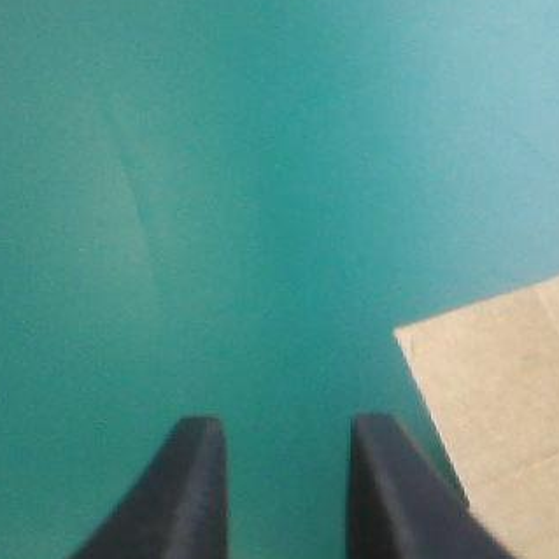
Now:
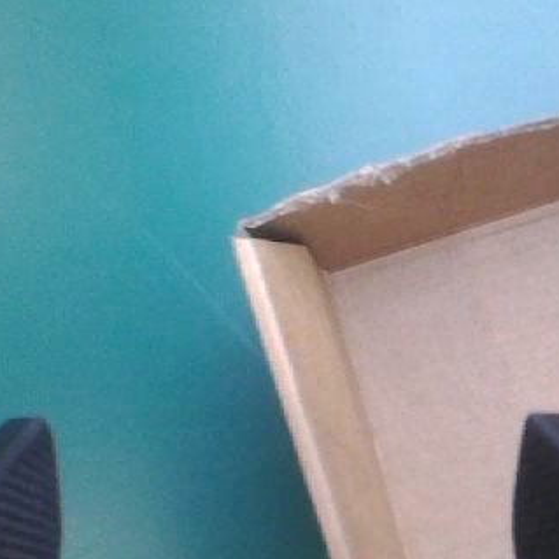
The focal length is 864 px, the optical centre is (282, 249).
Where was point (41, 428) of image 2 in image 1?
on the gripper
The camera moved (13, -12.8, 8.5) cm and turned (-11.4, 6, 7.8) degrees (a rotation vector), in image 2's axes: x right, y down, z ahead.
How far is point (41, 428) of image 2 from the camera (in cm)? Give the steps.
Same point in image 1: it moves with the camera, so can't triangulate
Estimated depth ≈ 11.2 cm
